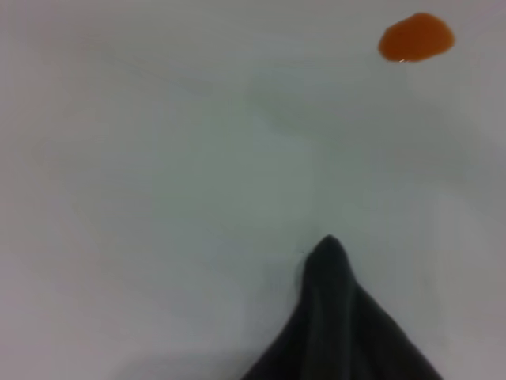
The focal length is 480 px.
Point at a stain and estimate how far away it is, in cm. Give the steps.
Location: (422, 36)
Endpoints: (383, 56), (446, 24)
Size in the image = sqrt((446 - 383)^2 + (56 - 24)^2) = 71 px
Physical size: about 5.4 cm
Depth = focal length * physical size / size in the image = 480 * 5.4 / 71 = 36.5 cm
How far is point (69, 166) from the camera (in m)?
0.321
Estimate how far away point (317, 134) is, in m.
0.318
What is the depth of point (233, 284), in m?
0.277
